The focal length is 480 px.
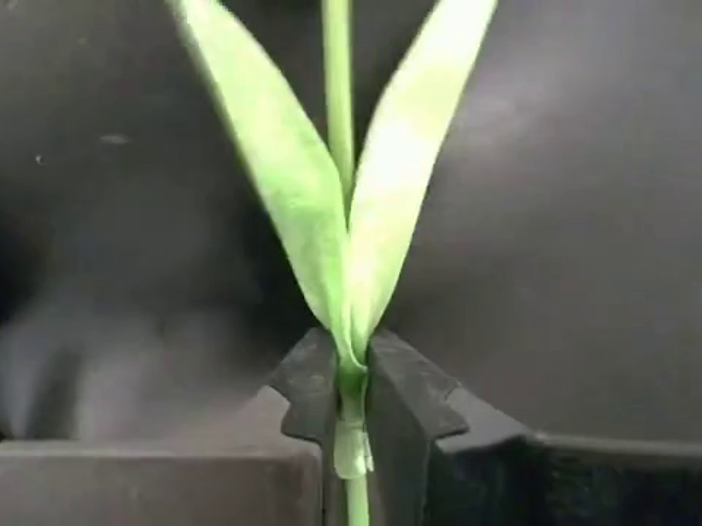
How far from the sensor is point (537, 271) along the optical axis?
0.425 feet

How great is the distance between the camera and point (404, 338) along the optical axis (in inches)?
4.93

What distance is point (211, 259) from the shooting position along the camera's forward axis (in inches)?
4.45

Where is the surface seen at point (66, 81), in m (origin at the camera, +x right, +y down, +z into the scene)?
(-0.065, -0.041, 0.102)

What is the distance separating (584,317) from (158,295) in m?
0.112

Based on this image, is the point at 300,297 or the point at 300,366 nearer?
the point at 300,366

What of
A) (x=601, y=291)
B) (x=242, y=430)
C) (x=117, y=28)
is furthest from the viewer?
(x=601, y=291)

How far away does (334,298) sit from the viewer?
0.102 meters

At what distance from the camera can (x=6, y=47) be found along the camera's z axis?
0.098 m

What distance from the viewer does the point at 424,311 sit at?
0.411ft

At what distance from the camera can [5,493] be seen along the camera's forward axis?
3.2 cm

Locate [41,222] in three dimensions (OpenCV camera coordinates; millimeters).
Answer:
(-73, -9, 104)

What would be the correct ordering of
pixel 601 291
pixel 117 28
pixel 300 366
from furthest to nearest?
pixel 601 291 → pixel 117 28 → pixel 300 366

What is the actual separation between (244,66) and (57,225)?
5.7cm

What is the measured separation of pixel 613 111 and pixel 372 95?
0.064 meters

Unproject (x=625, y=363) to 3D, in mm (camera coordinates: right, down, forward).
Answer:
(76, 28, 138)

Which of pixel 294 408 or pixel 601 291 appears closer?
pixel 294 408

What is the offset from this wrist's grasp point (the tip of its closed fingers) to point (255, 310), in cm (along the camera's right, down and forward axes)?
(-2.4, -0.8, 0.7)

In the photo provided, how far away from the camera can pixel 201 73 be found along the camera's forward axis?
0.349ft

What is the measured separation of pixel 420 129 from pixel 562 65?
45 millimetres

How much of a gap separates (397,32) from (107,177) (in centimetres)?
7.6

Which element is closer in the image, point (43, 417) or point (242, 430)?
point (242, 430)

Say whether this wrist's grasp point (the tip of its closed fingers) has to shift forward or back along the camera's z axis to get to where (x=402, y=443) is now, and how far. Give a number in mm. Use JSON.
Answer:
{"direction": "back", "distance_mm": 40}

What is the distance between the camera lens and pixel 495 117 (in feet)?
0.399

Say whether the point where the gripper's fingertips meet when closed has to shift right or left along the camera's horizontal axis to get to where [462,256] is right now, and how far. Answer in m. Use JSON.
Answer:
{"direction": "right", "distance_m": 0.029}

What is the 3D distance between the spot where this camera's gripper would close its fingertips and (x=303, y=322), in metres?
0.016

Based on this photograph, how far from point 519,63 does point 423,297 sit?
0.206 feet
